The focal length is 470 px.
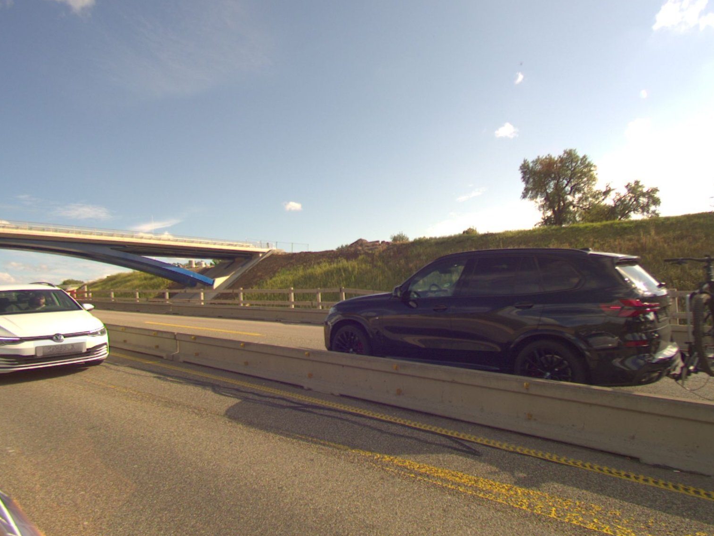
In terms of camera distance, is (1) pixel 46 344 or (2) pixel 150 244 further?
(2) pixel 150 244

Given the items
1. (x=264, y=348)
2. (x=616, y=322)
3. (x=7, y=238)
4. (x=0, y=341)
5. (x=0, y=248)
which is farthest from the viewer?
(x=0, y=248)

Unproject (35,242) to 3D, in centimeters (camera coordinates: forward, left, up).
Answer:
(5989, 3983, 309)

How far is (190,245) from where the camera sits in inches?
2894

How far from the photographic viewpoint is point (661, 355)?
4310mm

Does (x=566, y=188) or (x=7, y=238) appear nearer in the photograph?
(x=7, y=238)

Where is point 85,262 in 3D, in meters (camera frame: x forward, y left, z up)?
(70.64, 39.79, 0.75)

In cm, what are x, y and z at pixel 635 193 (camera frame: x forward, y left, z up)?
(5363, -3250, 848)

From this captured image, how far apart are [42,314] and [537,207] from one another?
7036 centimetres

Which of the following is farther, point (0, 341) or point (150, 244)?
point (150, 244)

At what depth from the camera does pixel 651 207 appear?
53522mm

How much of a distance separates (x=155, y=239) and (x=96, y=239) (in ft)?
27.3

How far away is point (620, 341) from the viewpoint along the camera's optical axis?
447cm

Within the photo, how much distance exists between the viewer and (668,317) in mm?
4214

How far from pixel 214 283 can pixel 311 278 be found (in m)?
21.5

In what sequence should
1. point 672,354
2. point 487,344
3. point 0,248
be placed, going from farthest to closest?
1. point 0,248
2. point 487,344
3. point 672,354

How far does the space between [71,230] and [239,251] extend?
989 inches

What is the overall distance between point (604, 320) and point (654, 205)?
194ft

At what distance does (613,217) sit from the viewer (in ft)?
181

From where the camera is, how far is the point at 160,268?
236 ft

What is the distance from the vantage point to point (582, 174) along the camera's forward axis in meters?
61.8

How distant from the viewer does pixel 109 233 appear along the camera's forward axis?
6451cm

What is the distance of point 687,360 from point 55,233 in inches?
2741
